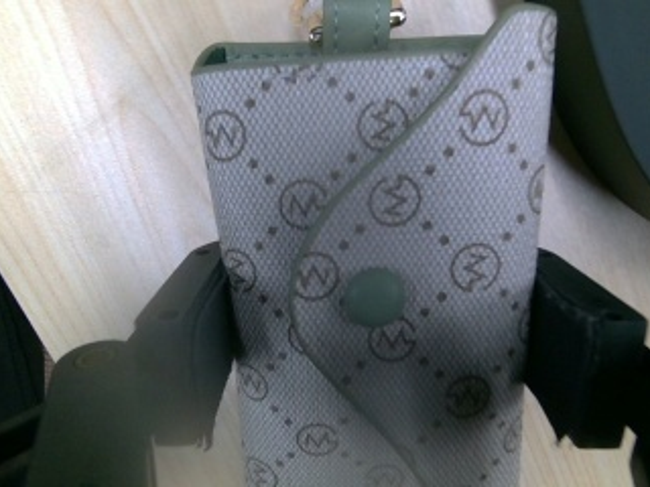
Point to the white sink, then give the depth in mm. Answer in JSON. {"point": null, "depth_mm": null}
